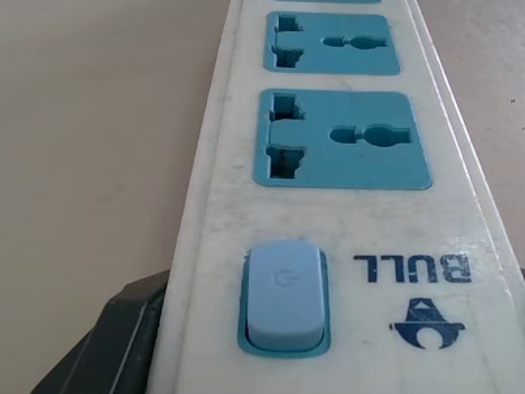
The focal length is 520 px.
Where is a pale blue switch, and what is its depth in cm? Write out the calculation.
Location: (287, 320)
Edges: (245, 296), (325, 296)
Size in the image = 325 - 245 = 80 px
Real size ≈ 1.1 cm
Distance from the camera = focal length × real size / size in the image = 520 × 1.1 / 80 = 7.2 cm
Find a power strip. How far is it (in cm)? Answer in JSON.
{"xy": [353, 352], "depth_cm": 6.9}
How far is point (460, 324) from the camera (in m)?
0.073
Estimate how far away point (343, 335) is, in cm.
7.1
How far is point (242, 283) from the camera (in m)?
0.077
